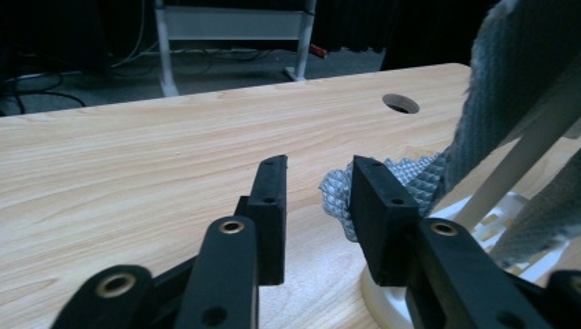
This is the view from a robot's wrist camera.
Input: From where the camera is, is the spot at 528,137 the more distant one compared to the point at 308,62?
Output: nope
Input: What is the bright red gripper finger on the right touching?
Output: The finger is black, not red; it touches grey cloth.
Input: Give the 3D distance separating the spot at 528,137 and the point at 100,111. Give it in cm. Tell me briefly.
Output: Best guess: 32.0 cm.
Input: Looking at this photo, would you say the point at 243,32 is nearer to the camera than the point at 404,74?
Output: nope
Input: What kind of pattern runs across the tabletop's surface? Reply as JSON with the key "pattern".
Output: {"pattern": "wood grain"}
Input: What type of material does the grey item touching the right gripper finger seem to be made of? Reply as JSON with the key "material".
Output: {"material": "fabric"}
